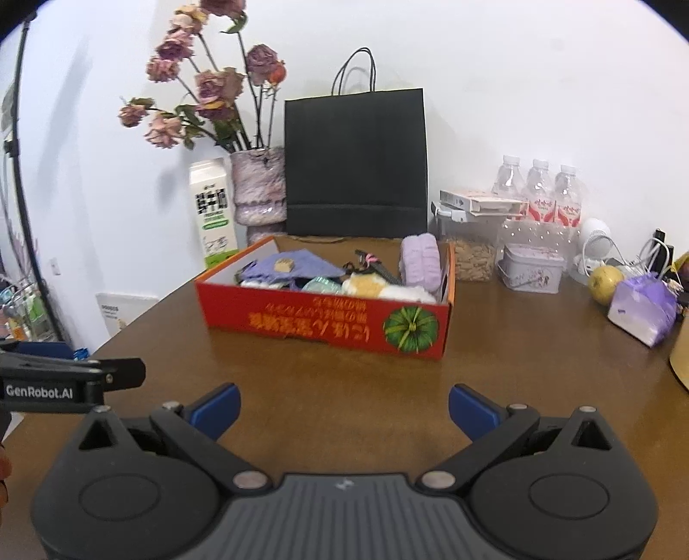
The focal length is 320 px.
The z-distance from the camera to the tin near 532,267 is 46.4 cm.
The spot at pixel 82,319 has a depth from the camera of 113.3 cm.
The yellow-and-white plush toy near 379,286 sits 38.9 cm from the camera.
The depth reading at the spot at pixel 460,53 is 42.8 cm.
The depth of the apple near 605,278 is 39.7 cm.
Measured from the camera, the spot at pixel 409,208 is 49.4 cm away.
